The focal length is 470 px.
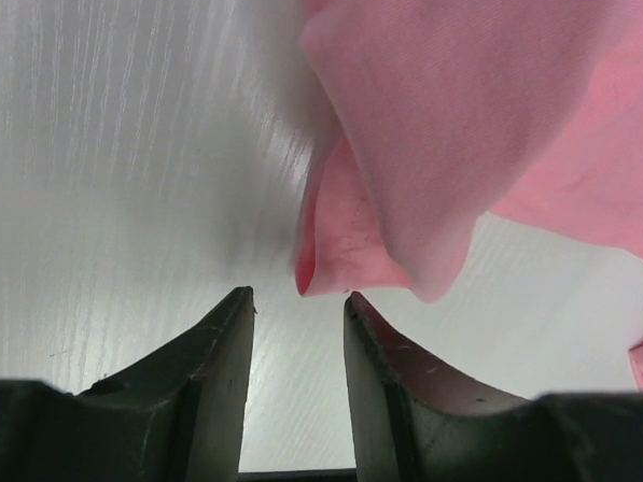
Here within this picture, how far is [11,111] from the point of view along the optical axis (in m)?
0.11

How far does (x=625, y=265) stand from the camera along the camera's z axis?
0.22m

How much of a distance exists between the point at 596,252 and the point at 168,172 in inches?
7.14

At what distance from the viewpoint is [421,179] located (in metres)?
0.10

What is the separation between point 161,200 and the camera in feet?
0.44

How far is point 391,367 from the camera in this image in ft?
0.28

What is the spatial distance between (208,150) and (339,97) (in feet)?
0.16

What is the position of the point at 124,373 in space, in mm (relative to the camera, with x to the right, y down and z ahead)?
(-35, 24, 80)

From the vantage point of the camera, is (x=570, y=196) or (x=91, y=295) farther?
(x=570, y=196)

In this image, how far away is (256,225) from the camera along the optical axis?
148 mm

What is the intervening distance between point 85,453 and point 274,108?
10.6cm

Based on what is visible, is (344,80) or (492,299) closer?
(344,80)

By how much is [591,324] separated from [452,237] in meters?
0.17

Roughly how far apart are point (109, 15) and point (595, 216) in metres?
0.18

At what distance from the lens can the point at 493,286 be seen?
199 millimetres

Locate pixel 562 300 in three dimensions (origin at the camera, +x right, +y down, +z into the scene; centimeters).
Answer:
(11.0, 2.7, 21.9)

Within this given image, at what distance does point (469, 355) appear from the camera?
22.0cm

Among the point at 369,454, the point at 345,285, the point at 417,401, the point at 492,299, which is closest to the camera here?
the point at 417,401

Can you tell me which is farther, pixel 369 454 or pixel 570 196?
pixel 570 196

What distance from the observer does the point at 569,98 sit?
0.319ft

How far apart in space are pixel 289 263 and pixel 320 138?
1.76 inches

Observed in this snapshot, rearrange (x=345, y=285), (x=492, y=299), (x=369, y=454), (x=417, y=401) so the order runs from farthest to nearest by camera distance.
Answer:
(x=492, y=299)
(x=345, y=285)
(x=369, y=454)
(x=417, y=401)

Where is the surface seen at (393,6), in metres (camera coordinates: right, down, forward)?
(0.014, -0.046, 0.091)
